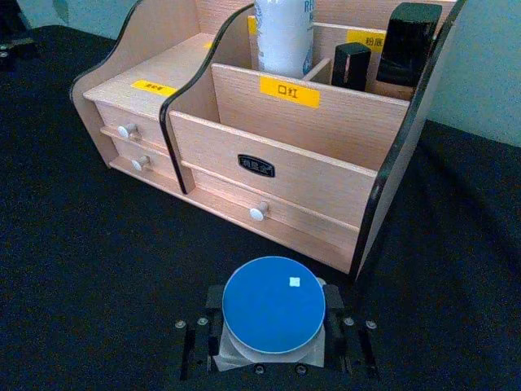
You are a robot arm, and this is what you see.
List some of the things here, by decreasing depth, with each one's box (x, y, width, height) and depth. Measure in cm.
wooden desktop organizer: [71, 0, 364, 278], 25.4 cm
white bottle: [255, 0, 61, 78], 23.2 cm
small black box: [331, 42, 40, 49], 22.2 cm
small black box: [377, 2, 65, 85], 19.0 cm

